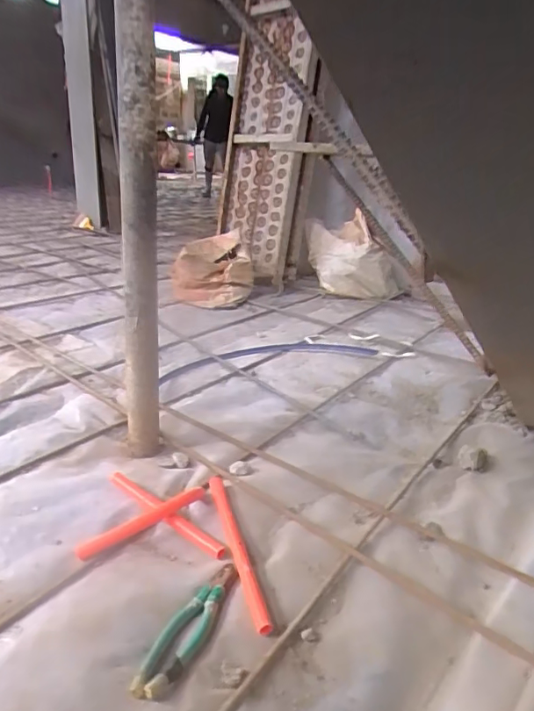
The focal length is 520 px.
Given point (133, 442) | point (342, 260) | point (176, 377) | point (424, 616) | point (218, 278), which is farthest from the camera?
point (342, 260)

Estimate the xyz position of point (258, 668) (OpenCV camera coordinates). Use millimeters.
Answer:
(-10, 373, 615)

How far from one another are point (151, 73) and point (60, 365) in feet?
3.034

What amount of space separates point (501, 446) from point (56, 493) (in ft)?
3.052

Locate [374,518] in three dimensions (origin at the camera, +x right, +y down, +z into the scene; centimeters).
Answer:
(18.6, 28.2, 89.4)

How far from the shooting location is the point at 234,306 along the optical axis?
2.150 meters

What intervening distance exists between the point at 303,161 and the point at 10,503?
1.850 metres

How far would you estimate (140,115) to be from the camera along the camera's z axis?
855mm

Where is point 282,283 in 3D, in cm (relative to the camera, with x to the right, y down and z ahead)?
(7.5, -35.6, 253.5)

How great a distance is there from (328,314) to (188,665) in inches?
67.43

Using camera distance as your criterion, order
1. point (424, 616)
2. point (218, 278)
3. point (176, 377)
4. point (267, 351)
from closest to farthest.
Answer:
point (424, 616) < point (176, 377) < point (267, 351) < point (218, 278)

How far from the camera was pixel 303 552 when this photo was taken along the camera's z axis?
0.808m

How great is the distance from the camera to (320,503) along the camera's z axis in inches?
36.44

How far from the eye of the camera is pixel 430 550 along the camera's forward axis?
826 millimetres

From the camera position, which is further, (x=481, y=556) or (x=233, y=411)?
(x=233, y=411)

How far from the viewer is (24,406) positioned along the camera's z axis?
47.99 inches

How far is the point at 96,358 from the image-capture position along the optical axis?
1.547 metres

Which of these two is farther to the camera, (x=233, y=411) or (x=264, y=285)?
(x=264, y=285)

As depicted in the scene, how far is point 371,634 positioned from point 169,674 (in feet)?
0.860

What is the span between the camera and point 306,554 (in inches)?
31.63

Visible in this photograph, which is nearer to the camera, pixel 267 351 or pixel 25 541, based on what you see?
pixel 25 541

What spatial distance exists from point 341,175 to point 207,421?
1401 mm

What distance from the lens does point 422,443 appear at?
3.831 ft
